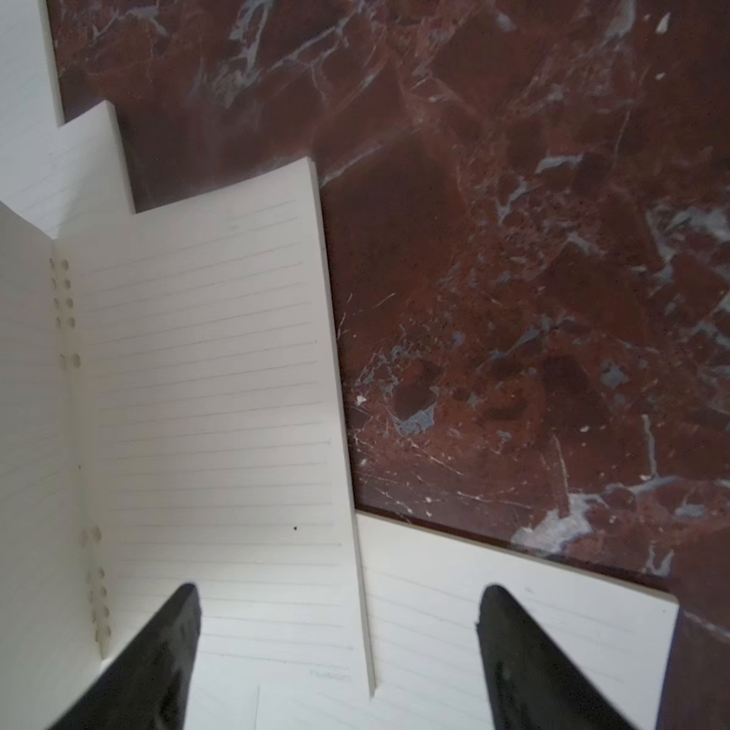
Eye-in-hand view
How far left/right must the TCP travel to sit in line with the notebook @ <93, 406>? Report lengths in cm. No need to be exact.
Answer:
Left by 14 centimeters.
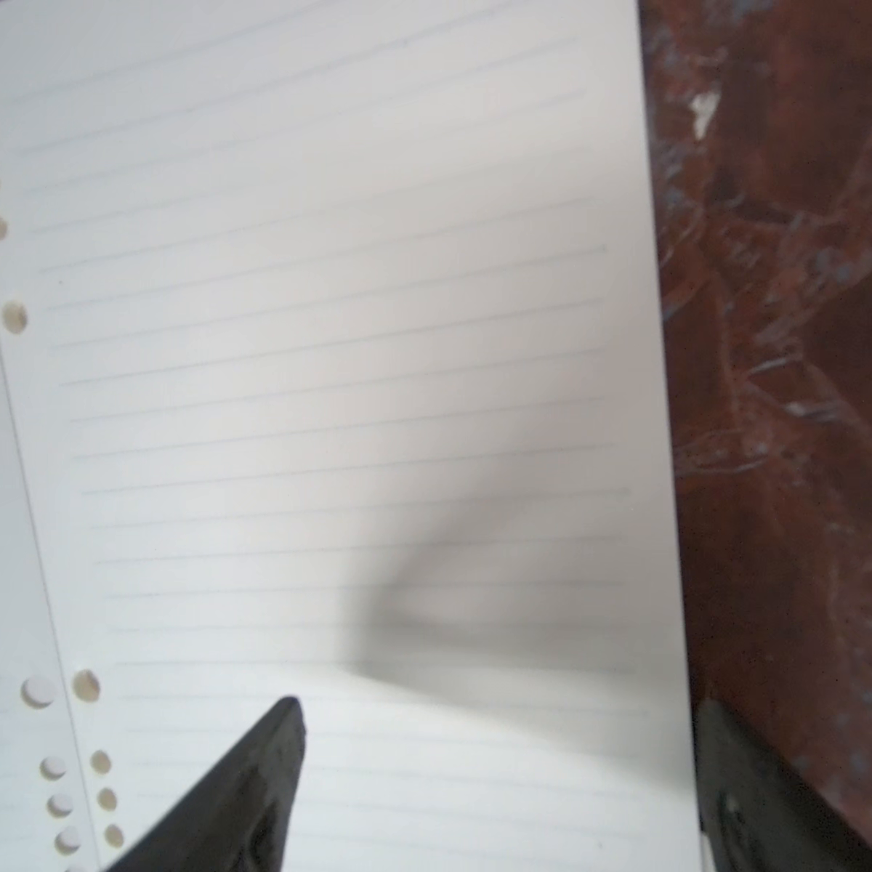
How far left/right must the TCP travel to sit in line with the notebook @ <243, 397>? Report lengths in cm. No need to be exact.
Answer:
Left by 6 centimeters.
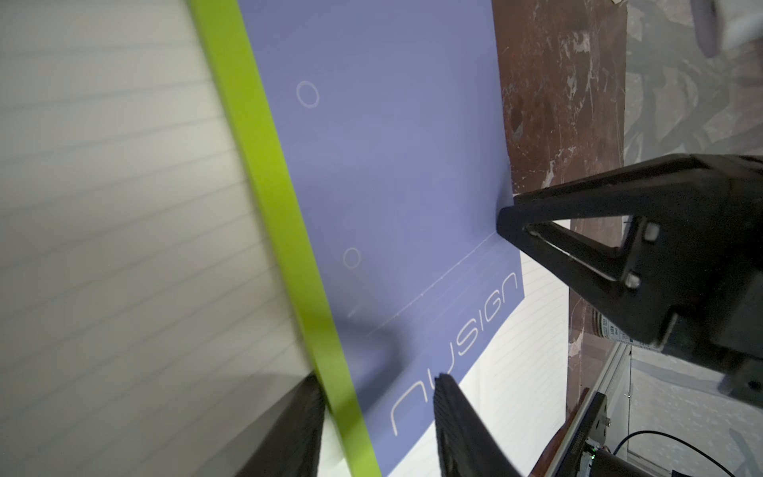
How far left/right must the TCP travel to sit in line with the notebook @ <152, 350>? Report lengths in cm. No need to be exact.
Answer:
Left by 6 centimeters.
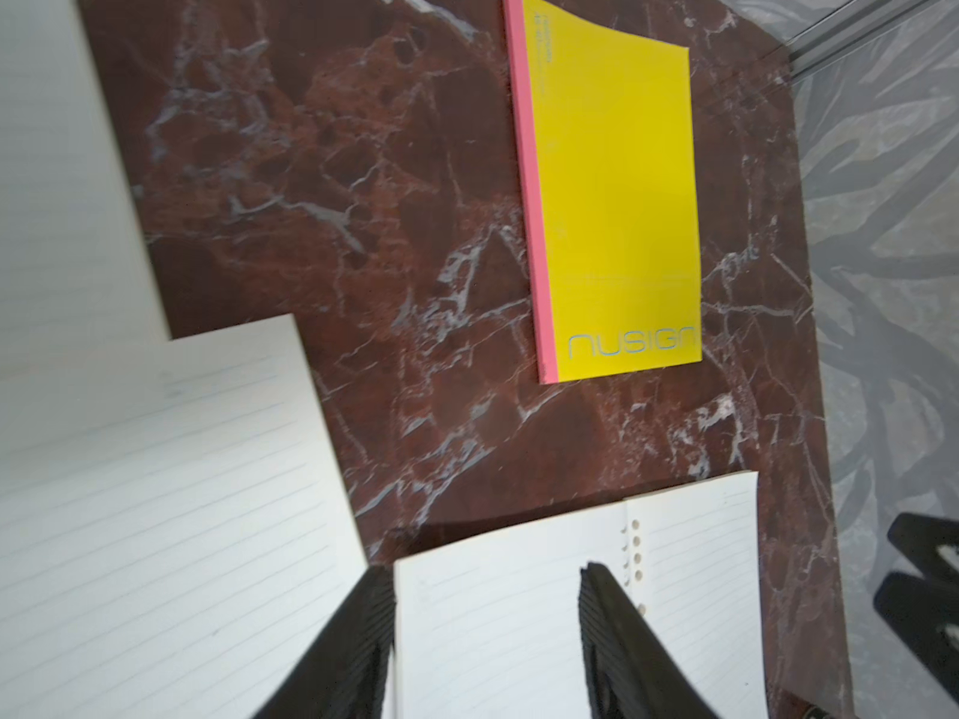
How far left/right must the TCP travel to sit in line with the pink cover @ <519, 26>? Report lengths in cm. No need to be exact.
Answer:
Right by 2 centimeters.
